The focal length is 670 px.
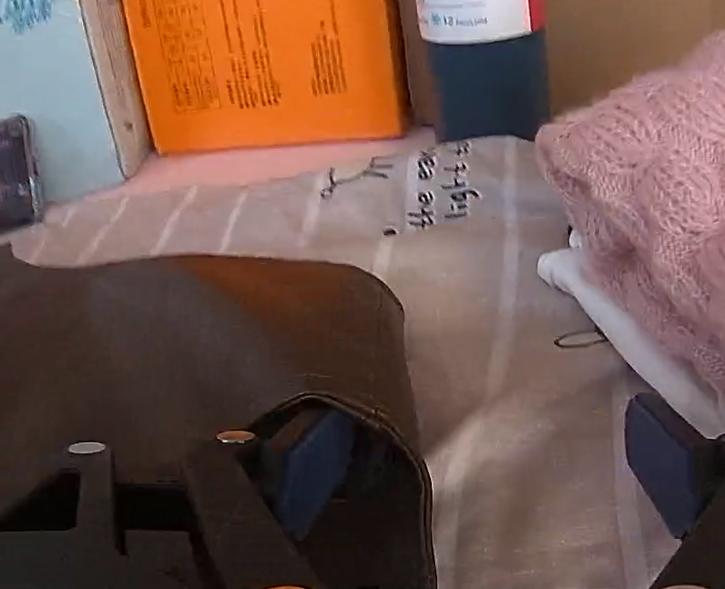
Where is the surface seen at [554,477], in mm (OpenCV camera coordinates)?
(49, 49, 171)

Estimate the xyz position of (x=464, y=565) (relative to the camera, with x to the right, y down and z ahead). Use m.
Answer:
(0.022, 0.066, 0.154)

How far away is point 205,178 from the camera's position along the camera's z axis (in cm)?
42.4

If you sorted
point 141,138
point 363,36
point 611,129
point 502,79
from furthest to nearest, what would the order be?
point 141,138 > point 363,36 > point 502,79 > point 611,129

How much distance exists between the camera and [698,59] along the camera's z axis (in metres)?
0.165

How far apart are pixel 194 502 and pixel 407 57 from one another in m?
0.369

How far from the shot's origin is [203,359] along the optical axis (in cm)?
16.7

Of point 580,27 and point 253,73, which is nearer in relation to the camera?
point 580,27

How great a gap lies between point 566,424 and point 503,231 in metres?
0.098

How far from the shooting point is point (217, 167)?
43.9 cm

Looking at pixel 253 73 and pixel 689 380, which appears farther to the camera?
pixel 253 73

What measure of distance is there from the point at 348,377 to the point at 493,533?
0.186 ft

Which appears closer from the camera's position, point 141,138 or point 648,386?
point 648,386

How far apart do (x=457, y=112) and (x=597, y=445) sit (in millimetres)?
212

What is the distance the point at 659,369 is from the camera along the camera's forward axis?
174mm

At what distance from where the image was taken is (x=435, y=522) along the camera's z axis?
167 millimetres

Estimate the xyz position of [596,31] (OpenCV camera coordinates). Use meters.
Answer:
(0.130, -0.150, 0.351)

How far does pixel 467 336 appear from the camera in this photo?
0.222 meters

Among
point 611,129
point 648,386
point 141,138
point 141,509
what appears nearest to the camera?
point 141,509

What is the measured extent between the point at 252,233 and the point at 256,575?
0.845 ft

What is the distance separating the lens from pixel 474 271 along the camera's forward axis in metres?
0.241

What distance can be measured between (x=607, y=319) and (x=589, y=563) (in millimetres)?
77

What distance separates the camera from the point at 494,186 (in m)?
0.300
